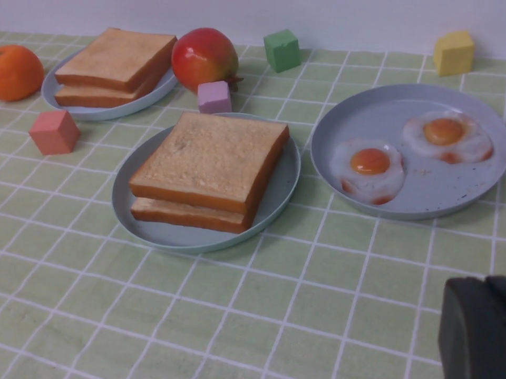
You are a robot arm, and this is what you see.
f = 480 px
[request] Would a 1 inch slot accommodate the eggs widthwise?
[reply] No.
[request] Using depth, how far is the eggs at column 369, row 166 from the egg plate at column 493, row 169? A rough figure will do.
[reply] 4 inches.
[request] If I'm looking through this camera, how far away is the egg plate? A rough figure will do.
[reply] 17 inches.
